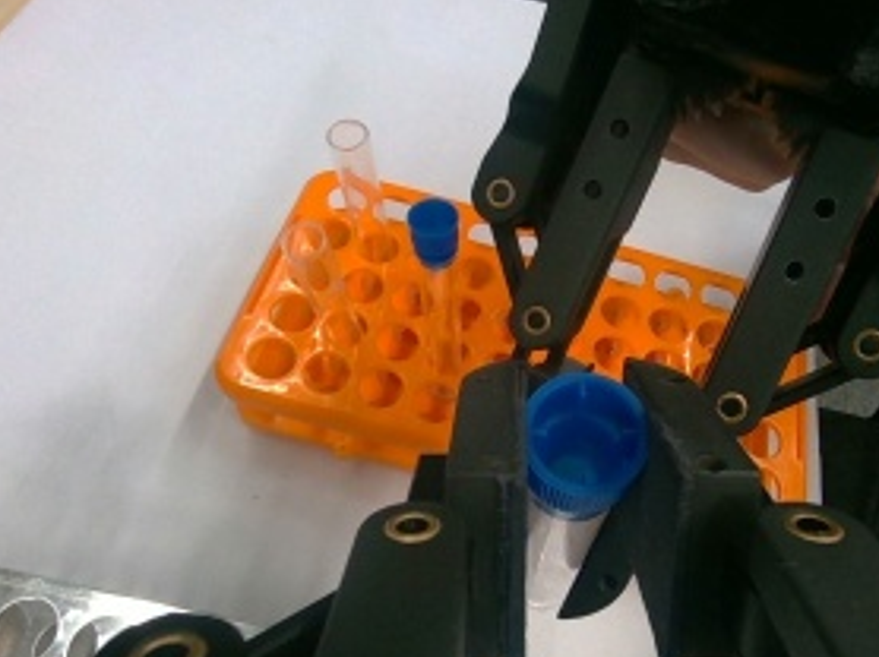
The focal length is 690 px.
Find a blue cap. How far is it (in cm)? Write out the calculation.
Pixel: (586, 412)
Edge pixels: (588, 374), (588, 516)
Apparent size = 516 − 374 = 142 px
Real size ≈ 1.9 cm
Distance = focal length × real size / apparent size = 690 × 1.9 / 142 = 9.2 cm
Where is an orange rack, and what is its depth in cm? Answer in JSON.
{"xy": [349, 396], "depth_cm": 27.1}
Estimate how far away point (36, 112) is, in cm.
37.9
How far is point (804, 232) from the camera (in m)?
0.104
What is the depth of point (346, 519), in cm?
29.7
